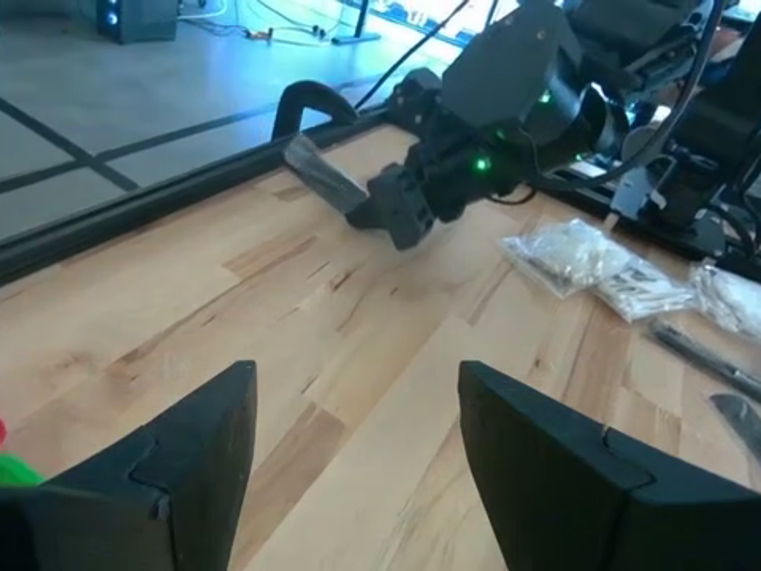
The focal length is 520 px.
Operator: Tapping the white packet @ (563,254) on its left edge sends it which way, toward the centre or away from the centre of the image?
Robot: away from the centre
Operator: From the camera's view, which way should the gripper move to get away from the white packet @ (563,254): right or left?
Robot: left
